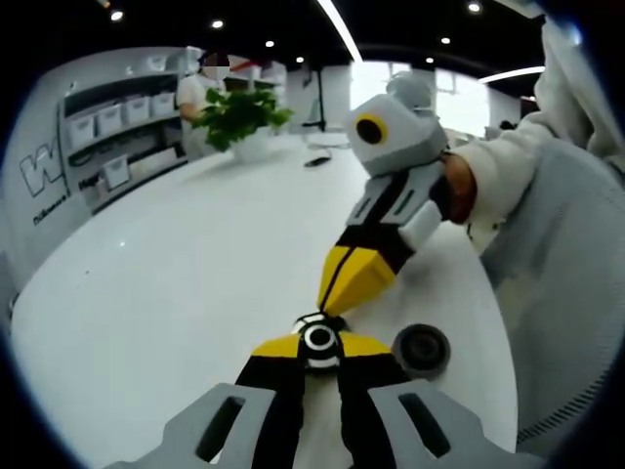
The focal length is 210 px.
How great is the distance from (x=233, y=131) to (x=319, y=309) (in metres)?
0.668

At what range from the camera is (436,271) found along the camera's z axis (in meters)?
0.190

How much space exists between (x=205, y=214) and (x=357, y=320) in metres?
0.320

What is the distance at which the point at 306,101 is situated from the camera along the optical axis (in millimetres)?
4249

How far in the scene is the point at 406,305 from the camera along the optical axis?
0.523 ft

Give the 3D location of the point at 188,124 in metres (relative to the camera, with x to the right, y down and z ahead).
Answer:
(-1.359, -1.220, 1.662)

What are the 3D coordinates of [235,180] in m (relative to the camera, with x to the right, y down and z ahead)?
(-0.216, -0.158, 0.514)

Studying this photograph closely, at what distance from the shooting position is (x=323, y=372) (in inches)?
4.30

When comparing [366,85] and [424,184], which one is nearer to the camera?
[424,184]

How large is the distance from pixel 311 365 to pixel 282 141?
139.6 centimetres

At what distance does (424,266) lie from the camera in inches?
7.79

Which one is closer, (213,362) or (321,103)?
(213,362)

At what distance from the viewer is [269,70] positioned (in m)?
3.017

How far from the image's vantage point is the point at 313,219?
29.6cm

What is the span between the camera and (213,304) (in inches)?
6.63

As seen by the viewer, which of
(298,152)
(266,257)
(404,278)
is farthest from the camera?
(298,152)

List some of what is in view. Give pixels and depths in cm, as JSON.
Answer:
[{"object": "wheel", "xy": [320, 337], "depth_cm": 12.1}]

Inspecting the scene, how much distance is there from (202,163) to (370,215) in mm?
1005
